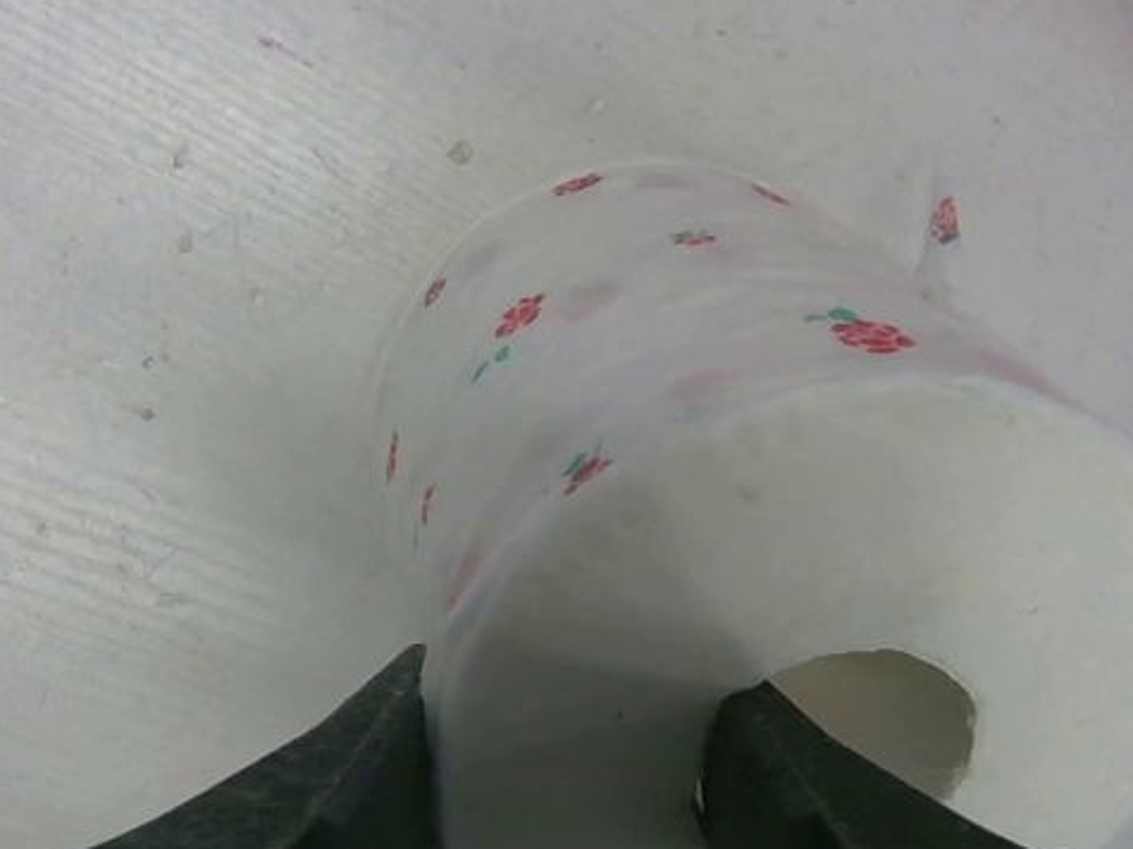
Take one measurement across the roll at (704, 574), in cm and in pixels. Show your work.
Actual size ≈ 8.1 cm
Edge pixels: (426, 699), (1077, 408)
Apparent size = √((1077 − 426)² + (699 − 408)²) = 713 px
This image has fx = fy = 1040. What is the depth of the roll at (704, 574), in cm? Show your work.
Depth = focal length × actual size ÷ apparent size = 1040 × 8.1 ÷ 713 = 11.8 cm
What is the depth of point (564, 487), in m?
0.112
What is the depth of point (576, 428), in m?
0.120
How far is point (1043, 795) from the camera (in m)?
0.144
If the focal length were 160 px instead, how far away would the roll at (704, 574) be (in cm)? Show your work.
Depth = focal length × actual size ÷ apparent size = 160 × 8.1 ÷ 713 = 1.8 cm
